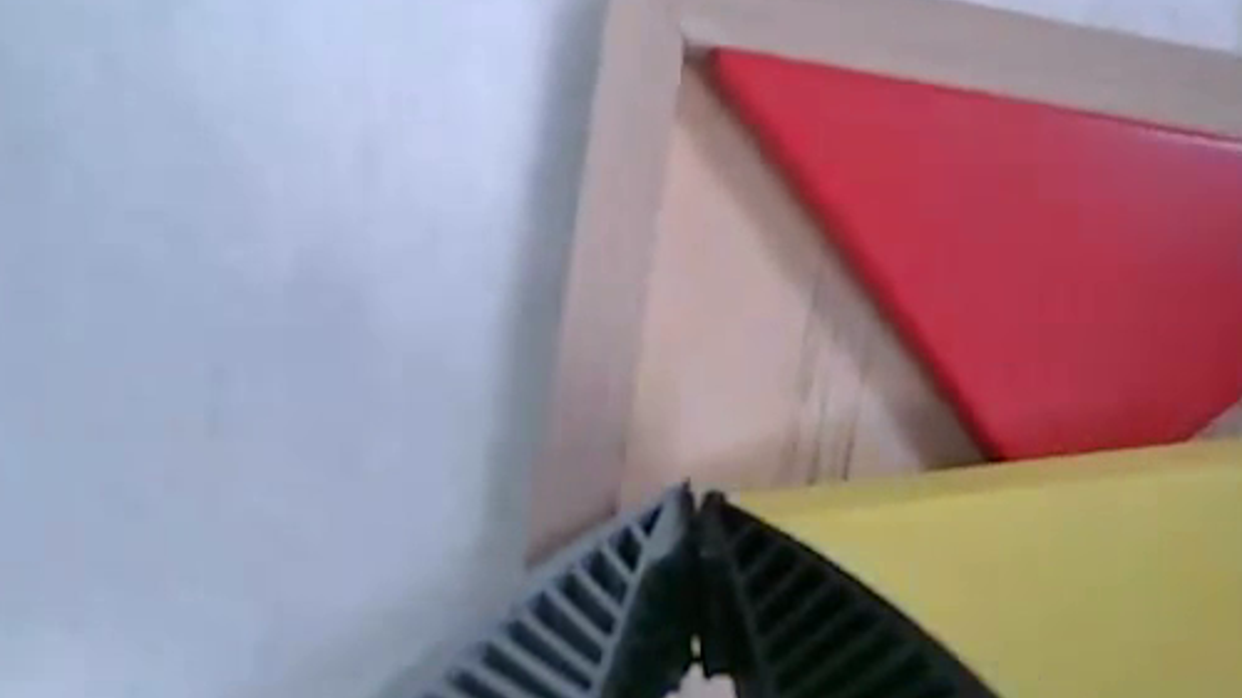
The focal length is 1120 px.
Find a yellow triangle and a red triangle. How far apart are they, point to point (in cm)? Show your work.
Yellow triangle: at (1104, 589), depth ~ 12.4 cm
Red triangle: at (1094, 279), depth ~ 13.4 cm
Difference across the image ~ 3.5 cm
Depth difference = 13.4 - 12.4 = 1.0 cm
Total distance = sqrt(difference across the image**2 + depth difference**2) = sqrt(3.5**2 + 1.0**2) = 3.6 cm
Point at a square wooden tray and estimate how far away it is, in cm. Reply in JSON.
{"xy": [729, 358], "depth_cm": 13.5}
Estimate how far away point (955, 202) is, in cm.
13.2
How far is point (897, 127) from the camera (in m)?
0.131
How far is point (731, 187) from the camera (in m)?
0.134
